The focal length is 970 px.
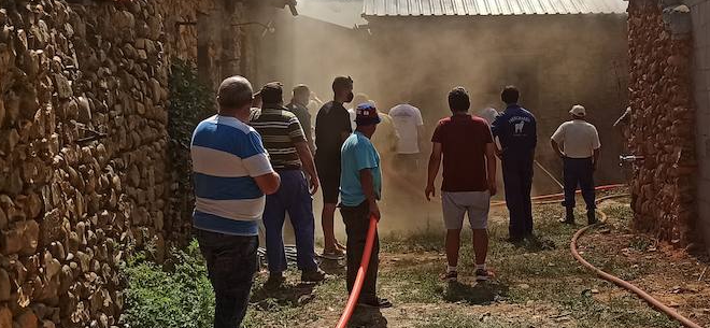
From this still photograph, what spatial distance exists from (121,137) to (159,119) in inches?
61.4

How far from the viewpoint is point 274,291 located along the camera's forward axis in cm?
888

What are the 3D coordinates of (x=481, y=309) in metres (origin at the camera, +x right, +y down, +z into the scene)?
(1.08, 1.24, 8.22)

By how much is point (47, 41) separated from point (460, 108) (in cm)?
459

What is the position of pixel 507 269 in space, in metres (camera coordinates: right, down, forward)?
(1.56, 1.08, 9.85)

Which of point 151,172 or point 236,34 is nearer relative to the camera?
point 151,172

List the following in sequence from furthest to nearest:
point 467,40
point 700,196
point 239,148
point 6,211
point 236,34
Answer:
point 467,40 → point 236,34 → point 700,196 → point 239,148 → point 6,211

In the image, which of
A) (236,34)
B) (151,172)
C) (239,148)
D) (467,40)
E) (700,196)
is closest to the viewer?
(239,148)

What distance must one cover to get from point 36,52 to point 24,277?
1.10 meters

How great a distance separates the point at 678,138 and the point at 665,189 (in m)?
0.75

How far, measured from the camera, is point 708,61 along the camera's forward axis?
9747 millimetres

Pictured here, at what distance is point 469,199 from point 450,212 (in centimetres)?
23

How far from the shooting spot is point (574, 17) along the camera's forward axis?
769 inches

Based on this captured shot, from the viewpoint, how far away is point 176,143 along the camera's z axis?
929cm

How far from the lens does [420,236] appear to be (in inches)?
488

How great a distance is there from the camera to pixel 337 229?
13.6 meters

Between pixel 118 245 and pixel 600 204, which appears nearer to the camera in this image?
pixel 118 245

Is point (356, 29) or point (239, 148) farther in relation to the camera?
point (356, 29)

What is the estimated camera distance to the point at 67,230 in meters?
5.41

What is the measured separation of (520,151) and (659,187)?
1740 mm

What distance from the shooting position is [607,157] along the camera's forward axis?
64.0 ft

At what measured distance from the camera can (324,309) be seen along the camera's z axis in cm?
830

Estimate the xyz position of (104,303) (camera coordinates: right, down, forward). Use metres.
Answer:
(-1.48, 0.84, 6.18)
